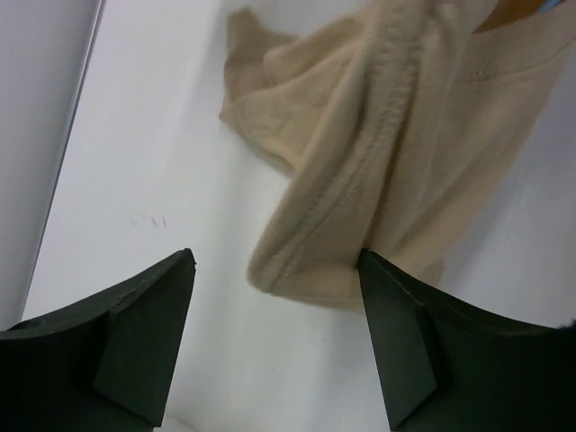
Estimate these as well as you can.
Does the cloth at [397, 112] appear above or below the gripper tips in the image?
above

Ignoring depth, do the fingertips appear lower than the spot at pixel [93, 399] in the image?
no

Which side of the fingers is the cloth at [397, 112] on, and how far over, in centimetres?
right by 4.3 cm

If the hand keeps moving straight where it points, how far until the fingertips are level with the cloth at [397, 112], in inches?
roughly 0.8 in

